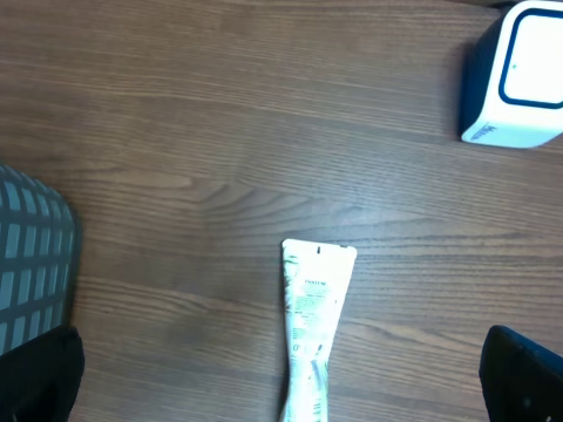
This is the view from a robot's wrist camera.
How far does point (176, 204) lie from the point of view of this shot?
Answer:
41.5 centimetres
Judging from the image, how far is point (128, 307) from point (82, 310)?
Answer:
4.9 centimetres
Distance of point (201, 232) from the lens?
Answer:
41.2 centimetres
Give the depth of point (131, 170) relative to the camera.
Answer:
41.8 centimetres
